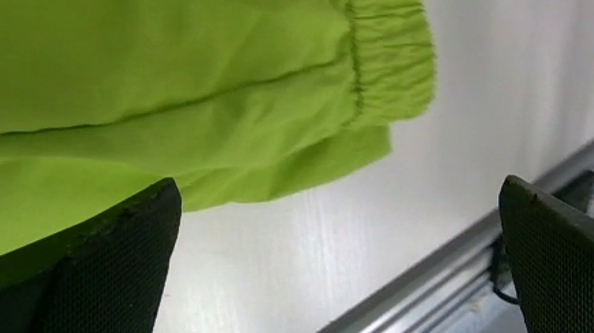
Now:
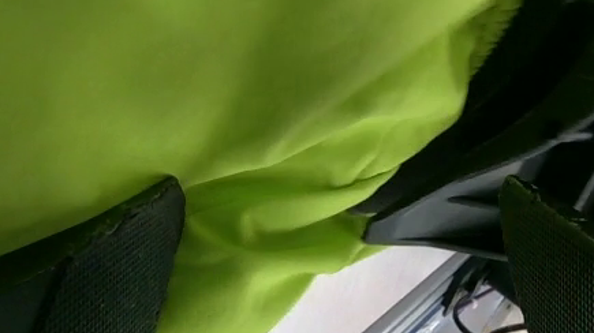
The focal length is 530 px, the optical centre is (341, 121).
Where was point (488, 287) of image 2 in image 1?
hidden
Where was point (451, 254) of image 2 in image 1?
[473, 220]
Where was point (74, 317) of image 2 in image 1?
on the gripper
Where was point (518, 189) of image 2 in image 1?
on the gripper
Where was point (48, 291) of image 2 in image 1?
on the gripper
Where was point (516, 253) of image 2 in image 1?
on the gripper
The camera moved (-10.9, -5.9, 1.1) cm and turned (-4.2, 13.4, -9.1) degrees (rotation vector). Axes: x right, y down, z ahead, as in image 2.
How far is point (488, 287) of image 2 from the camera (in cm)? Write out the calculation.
In image 1: hidden, so can't triangulate
Depth ≈ 61.5 cm
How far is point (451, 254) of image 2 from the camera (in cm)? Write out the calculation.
In image 1: (473, 220)
Lens distortion: small
Without the rotation = (473, 220) rotated by (4.2, -13.4, 9.1) degrees = (333, 187)
Parallax in x = 333 - 451 = -118 px
Pixels from centre = 333 - 341 = -8 px
Depth = (focal length · move right - pixels from centre · move ahead) / parallax = (530 · (-10.9) - (-8) · 1.1) / (-118) = (-5777 - (-8.8)) / (-118) = -5768.2 / (-118) = 48.9 cm
